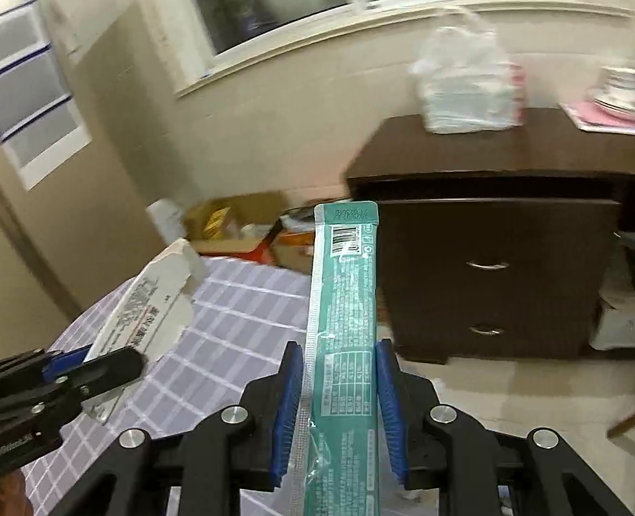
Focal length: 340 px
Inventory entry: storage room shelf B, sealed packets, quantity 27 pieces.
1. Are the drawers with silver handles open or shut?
The drawers are shut.
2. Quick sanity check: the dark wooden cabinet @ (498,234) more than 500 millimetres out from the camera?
yes
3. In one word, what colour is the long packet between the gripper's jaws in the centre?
Teal
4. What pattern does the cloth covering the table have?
A checked grid pattern
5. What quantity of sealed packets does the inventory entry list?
27 pieces
